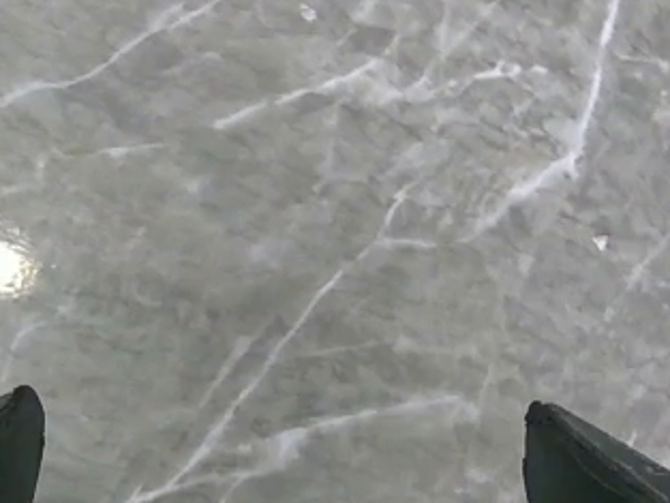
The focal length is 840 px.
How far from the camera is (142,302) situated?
0.317 metres

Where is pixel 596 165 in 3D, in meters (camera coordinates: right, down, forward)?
(0.127, -0.041, 0.416)

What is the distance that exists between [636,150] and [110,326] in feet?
0.900

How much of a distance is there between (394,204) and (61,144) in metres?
0.140

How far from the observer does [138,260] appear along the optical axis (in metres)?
0.319

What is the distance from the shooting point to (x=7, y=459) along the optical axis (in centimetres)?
13.0

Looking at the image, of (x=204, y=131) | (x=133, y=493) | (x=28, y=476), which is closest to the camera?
(x=28, y=476)

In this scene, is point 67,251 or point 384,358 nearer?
point 67,251

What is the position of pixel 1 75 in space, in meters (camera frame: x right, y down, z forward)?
(-0.122, -0.064, 0.307)

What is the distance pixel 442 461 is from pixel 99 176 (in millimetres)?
186

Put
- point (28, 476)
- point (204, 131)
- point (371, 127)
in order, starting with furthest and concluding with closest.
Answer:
1. point (371, 127)
2. point (204, 131)
3. point (28, 476)

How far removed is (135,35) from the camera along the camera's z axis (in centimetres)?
32.9

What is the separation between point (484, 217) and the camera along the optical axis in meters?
0.386

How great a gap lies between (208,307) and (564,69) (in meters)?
0.213

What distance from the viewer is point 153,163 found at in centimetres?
32.6

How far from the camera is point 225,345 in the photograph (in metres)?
0.328

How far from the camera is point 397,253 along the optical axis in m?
0.365

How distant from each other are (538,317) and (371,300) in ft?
0.285

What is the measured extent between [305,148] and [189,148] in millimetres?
49

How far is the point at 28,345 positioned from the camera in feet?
0.979

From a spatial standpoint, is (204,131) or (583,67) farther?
(583,67)

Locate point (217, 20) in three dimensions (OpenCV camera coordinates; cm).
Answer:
(-4.8, -9.3, 34.4)

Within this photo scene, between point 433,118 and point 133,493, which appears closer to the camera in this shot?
point 133,493
